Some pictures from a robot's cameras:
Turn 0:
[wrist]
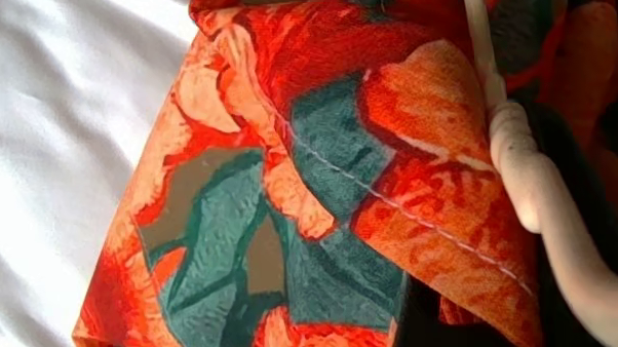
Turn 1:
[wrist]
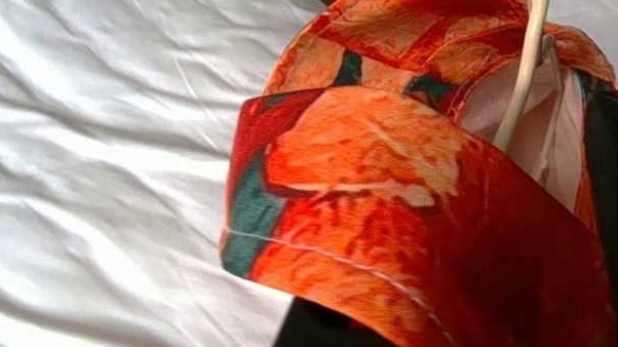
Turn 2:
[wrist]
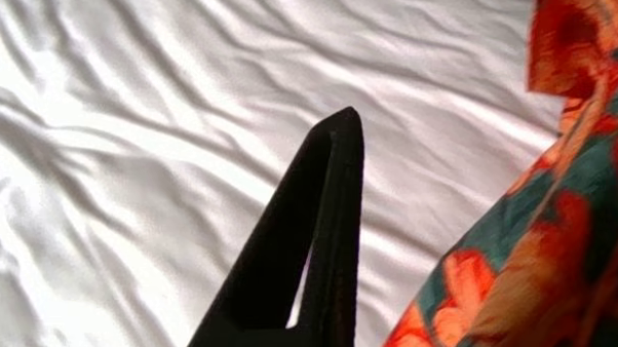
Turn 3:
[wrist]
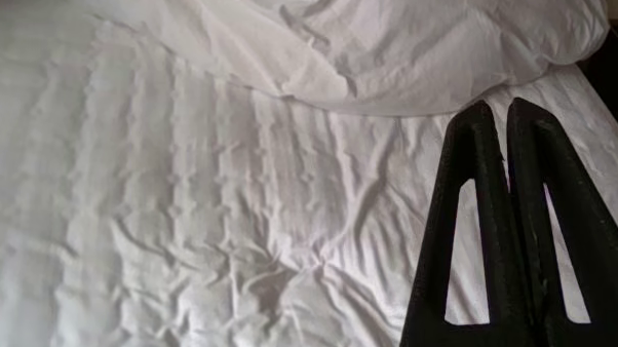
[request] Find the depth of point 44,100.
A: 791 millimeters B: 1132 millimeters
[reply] B
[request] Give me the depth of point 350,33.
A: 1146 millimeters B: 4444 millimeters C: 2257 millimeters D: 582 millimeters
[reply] A
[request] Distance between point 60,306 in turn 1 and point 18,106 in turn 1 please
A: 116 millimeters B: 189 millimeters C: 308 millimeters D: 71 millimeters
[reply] B
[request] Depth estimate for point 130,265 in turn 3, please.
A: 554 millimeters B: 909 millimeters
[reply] B
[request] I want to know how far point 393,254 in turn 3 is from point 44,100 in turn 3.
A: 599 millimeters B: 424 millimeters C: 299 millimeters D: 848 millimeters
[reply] A
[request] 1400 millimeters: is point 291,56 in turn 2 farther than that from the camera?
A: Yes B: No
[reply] B
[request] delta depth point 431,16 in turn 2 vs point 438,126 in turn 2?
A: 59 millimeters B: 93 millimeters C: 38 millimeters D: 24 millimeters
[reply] B
